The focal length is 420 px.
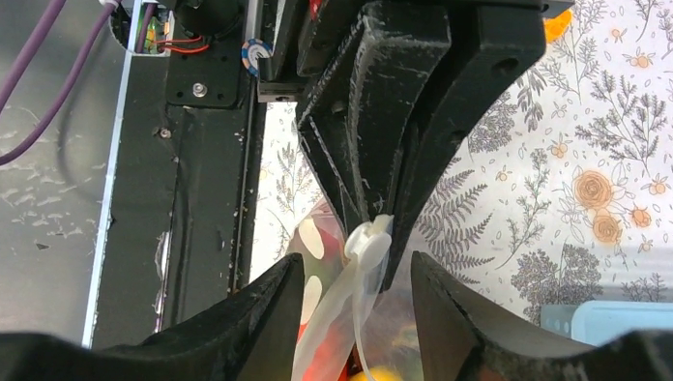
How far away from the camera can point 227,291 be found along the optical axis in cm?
39.4

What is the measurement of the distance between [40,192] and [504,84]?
44.5cm

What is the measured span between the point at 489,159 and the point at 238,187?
252mm

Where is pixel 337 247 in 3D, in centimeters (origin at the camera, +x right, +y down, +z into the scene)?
(0.1, 3.0, 22.2)

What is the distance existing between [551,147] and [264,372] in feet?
1.359

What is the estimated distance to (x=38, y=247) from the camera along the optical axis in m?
0.403

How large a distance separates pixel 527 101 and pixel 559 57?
2.48 inches

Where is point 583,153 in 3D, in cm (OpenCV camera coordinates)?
(25.4, -3.8, 41.7)

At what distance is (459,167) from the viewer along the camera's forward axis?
16.35 inches

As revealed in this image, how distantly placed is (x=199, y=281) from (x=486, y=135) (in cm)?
31.6

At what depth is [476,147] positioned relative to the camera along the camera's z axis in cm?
41.9

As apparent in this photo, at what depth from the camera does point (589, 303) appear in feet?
0.994

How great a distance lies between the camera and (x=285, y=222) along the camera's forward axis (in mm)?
407

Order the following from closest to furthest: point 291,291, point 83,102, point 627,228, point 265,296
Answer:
point 265,296 < point 291,291 < point 627,228 < point 83,102

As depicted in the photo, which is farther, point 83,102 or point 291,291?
point 83,102

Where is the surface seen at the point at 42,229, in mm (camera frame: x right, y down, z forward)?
(-278, 38, 406)

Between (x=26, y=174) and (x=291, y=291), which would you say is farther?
(x=26, y=174)

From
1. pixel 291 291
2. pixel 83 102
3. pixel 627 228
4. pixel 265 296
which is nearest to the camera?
pixel 265 296

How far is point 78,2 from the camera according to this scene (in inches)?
17.95

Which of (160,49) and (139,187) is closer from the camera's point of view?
(139,187)

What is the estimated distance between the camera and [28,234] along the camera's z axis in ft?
1.330

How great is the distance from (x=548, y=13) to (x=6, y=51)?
0.520 meters

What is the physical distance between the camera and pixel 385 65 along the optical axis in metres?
0.108
